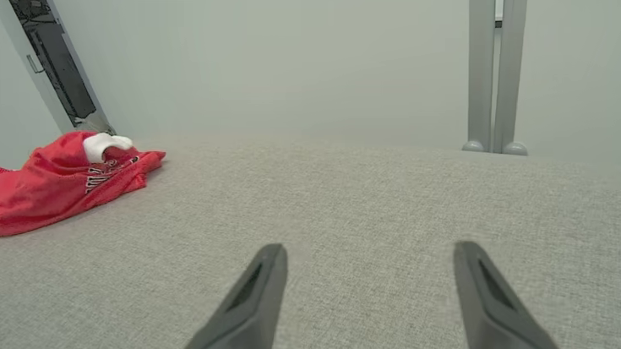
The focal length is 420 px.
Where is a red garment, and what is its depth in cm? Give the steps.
Position in the image: (34, 196)
Endpoints: (48, 146), (75, 214)
Apparent size = √((75 − 48)² + (214 − 146)²) = 73 px
True size ≈ 6.6 cm
Distance from the camera = focal length × true size / apparent size = 420 × 6.6 / 73 = 38.0 cm
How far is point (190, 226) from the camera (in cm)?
34.7
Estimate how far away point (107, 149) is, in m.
0.397
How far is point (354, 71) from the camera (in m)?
0.752
